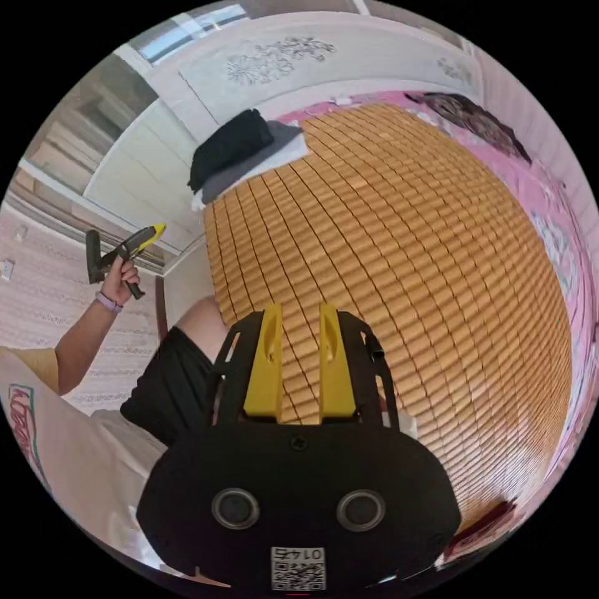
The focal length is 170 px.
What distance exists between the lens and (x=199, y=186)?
39.8cm

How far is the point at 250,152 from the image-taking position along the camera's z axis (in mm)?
347

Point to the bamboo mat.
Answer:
[399, 249]

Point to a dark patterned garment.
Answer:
[477,118]
